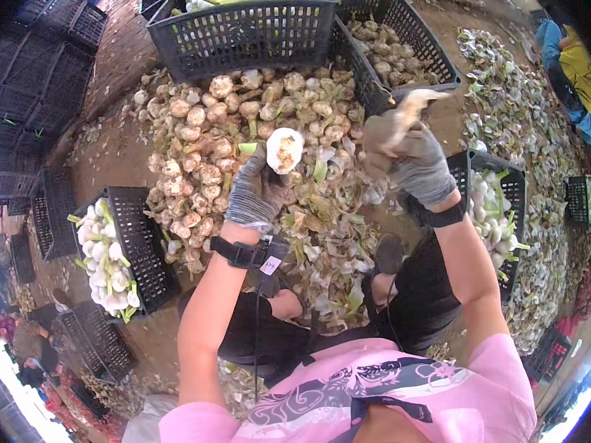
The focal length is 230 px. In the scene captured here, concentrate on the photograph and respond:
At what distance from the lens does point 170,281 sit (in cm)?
73.5

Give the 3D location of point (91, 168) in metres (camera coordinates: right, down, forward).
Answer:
(-1.042, -0.284, 0.778)

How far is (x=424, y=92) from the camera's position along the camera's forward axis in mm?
153

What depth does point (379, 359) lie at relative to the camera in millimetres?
265

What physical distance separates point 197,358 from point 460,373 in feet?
1.158

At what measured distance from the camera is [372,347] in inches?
16.01

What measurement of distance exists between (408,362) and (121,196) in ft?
2.883

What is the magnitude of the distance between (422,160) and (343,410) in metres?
0.294

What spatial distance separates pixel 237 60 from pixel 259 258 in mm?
600

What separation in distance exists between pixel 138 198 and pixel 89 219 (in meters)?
0.213

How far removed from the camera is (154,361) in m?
0.916

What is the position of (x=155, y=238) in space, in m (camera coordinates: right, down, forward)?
(-0.526, 0.062, 0.733)

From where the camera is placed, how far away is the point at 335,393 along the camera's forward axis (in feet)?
0.683

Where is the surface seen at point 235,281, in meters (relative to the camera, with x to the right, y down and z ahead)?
(-0.086, 0.085, 0.309)

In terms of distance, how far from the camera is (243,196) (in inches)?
11.60

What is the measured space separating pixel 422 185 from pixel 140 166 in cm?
95.0

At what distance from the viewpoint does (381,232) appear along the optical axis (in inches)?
27.96

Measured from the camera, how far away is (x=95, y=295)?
1.782 ft
